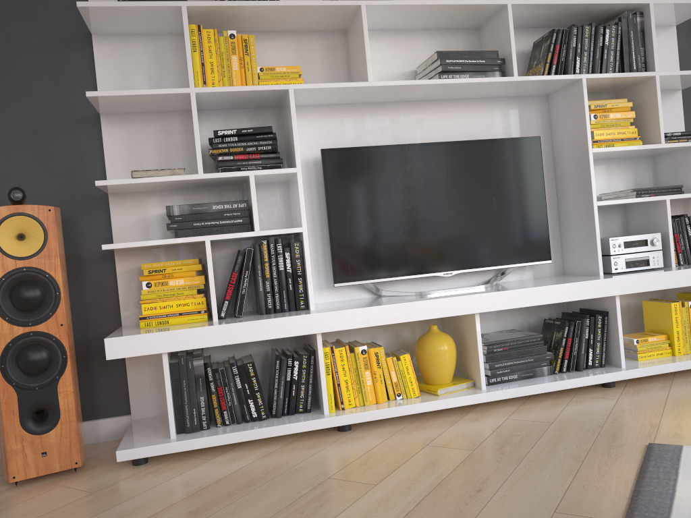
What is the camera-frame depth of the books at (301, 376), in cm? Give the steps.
Opposite edges: (302, 348), (302, 412)
Actual span across the view ≈ 27.9 cm
Apparent span = 412 − 348 = 64 px
Focal length ≈ 600 px
Distance = focal length × actual span ÷ apparent span = 600 × 27.9 ÷ 64 = 261.6 cm
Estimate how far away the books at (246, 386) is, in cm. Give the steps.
Opposite edges: (238, 358), (255, 421)
Actual span across the view ≈ 27.2 cm
Apparent span = √((255 − 238)² + (421 − 358)²) = 65 px
Distance = focal length × actual span ÷ apparent span = 600 × 27.2 ÷ 65 = 251.1 cm
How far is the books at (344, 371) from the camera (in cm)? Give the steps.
Opposite edges: (336, 342), (349, 408)
Actual span across the view ≈ 29.4 cm
Apparent span = √((349 − 336)² + (408 − 342)²) = 67 px
Distance = focal length × actual span ÷ apparent span = 600 × 29.4 ÷ 67 = 263.3 cm
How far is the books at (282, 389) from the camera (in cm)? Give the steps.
Opposite edges: (284, 352), (278, 417)
Actual span across the view ≈ 27.6 cm
Apparent span = √((284 − 278)² + (417 − 352)²) = 65 px
Distance = focal length × actual span ÷ apparent span = 600 × 27.6 ÷ 65 = 254.8 cm
